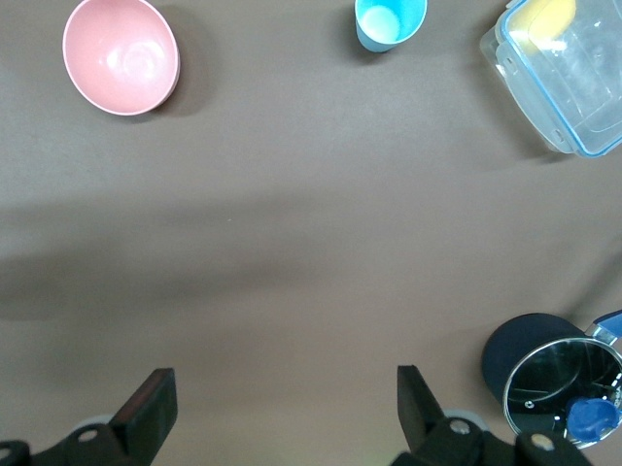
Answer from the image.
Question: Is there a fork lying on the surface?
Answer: No, there is no fork in view.

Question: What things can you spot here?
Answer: Pink bowl, light blue cup, clear container with something yellow, dark blue pot, black gripper fingers

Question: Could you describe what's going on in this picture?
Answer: A few kitchen items sit spread out around the edges of a plain grey-brown surface, leaving the middle empty. Two black gripper fingers reach in from the bottom, and soft shadows fall across the surface.

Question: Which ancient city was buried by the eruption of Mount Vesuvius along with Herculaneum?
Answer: Pompeii

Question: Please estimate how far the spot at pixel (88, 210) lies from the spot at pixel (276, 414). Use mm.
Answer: 429

